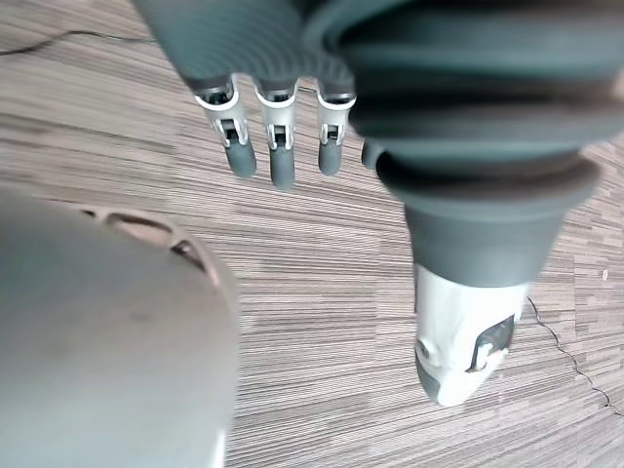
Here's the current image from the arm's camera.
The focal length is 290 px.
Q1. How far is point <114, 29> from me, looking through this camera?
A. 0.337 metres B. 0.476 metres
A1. B

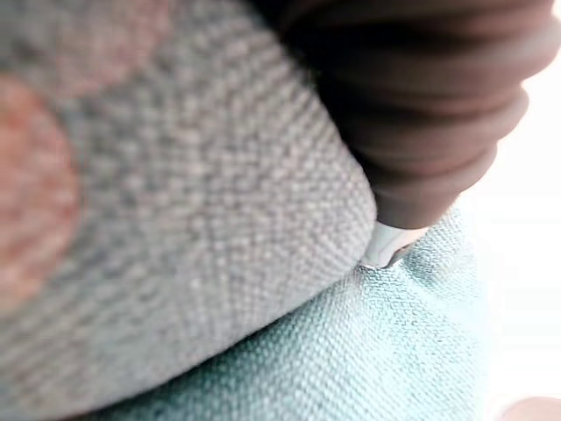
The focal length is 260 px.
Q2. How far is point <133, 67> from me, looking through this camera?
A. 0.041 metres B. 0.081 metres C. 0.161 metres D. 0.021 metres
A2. A

